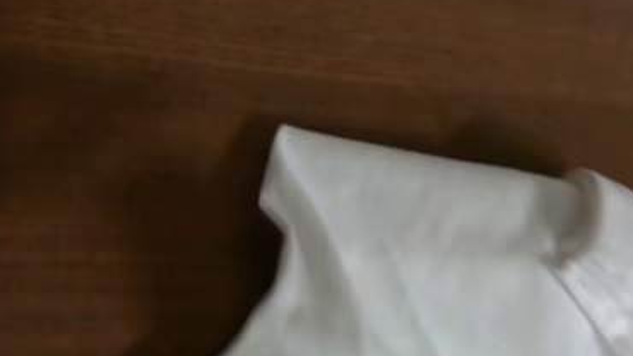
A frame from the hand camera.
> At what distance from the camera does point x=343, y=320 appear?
0.158 m or so.
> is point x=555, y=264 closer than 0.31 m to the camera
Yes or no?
yes
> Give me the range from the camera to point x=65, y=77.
0.161 m.
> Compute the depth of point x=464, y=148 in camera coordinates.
It's roughly 0.194 m from the lens.
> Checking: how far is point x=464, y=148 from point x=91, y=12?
They're about 0.126 m apart.
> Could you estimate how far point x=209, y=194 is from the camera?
It's roughly 0.167 m from the lens.
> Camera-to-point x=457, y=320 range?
0.163 m or so.
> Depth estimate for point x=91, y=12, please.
About 0.166 m from the camera.
